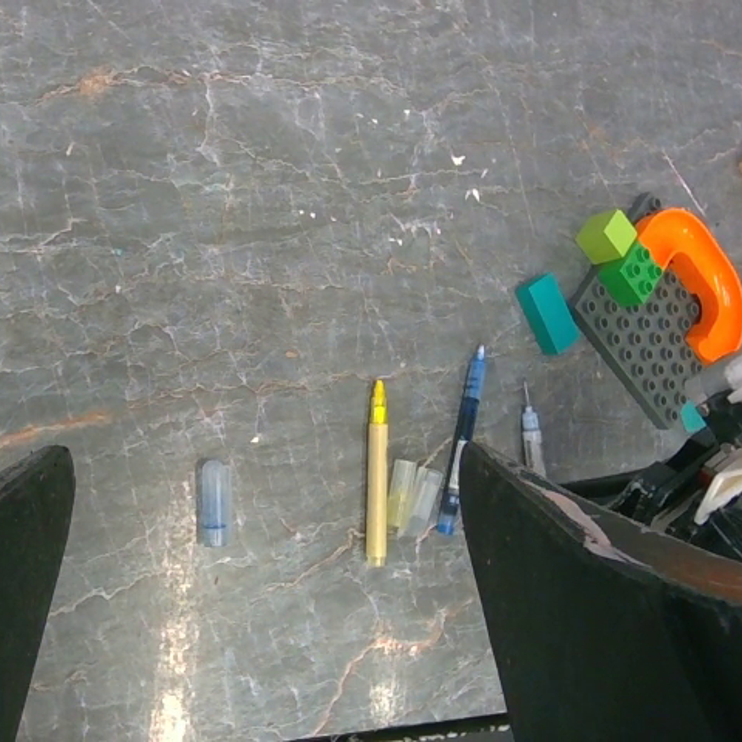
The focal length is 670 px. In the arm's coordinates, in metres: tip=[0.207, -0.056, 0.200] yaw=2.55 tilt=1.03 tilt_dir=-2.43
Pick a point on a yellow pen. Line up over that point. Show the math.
Yellow pen: pixel (377, 439)
Spot straight below the gripper: (102, 443)
Offset right in the image ≈ 0.152 m
Offset up in the image ≈ 0.001 m
Image right, in the arm's axes = (cos(yaw), sin(yaw)) = (cos(2.55), sin(2.55)) = (-0.830, 0.558)
Image up, in the arm's axes = (-sin(yaw), cos(yaw)) = (-0.558, -0.830)
Move = offset right × image right + offset up × image up = 0.152 × (-0.830, 0.558) + 0.001 × (-0.558, -0.830) = (-0.127, 0.084) m
Goal = tip + move = (0.207, -0.056) + (-0.127, 0.084) = (0.080, 0.028) m
Distance to move = √((-0.127)² + 0.084²) = 0.152 m
Lined up before moving (within 0.02 m)? 0.152 ≥ 0.02, so no
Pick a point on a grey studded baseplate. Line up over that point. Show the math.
Grey studded baseplate: pixel (636, 333)
Spot straight below the gripper: (102, 443)
Offset right in the image ≈ 0.370 m
Offset up in the image ≈ 0.075 m
Image right, in the arm's axes = (cos(yaw), sin(yaw)) = (cos(2.55), sin(2.55)) = (-0.830, 0.558)
Image up, in the arm's axes = (-sin(yaw), cos(yaw)) = (-0.558, -0.830)
Move = offset right × image right + offset up × image up = 0.370 × (-0.830, 0.558) + 0.075 × (-0.558, -0.830) = (-0.349, 0.144) m
Goal = tip + move = (0.207, -0.056) + (-0.349, 0.144) = (-0.142, 0.088) m
Distance to move = √((-0.349)² + 0.144²) = 0.378 m
Lined up before moving (within 0.02 m)? 0.378 ≥ 0.02, so no
